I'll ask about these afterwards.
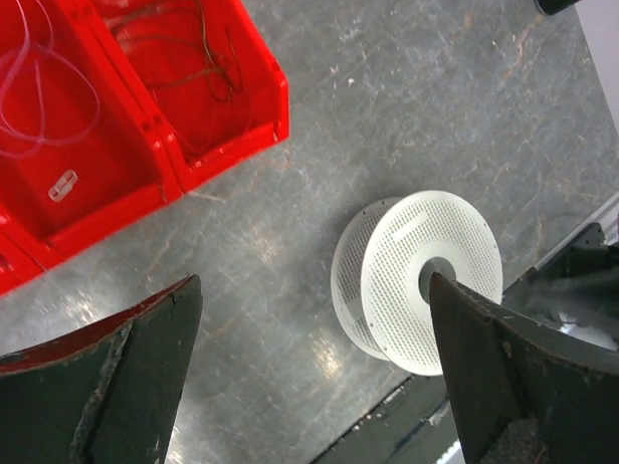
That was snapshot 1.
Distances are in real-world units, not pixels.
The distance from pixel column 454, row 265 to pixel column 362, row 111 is 21 cm.
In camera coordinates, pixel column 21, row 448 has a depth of 6 cm.
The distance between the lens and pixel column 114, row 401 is 9 cm.
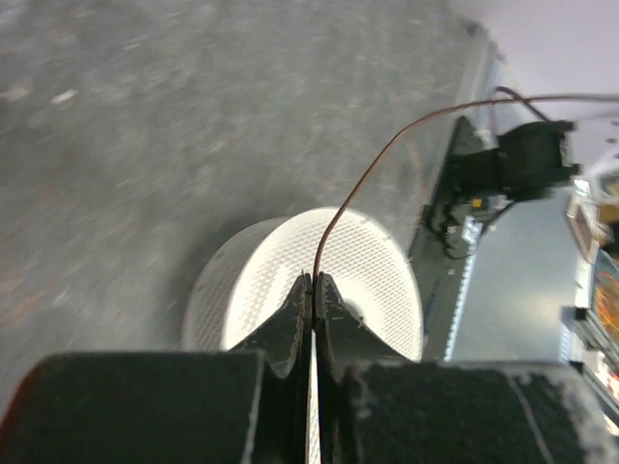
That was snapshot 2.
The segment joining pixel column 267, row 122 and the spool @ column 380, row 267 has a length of 16 cm.
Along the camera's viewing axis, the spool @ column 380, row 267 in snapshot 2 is 33 cm out.
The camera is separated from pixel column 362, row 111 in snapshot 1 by 47 cm.
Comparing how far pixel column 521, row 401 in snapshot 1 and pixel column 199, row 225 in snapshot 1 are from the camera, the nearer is pixel column 521, row 401 in snapshot 1.
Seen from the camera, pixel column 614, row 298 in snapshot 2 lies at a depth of 115 cm.
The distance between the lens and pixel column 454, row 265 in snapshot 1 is 44 cm.
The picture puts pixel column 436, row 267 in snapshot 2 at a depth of 49 cm.
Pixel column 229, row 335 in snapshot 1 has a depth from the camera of 39 cm.
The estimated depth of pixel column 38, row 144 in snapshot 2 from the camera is 25 cm.
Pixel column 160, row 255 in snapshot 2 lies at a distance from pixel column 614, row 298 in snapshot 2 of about 136 cm.
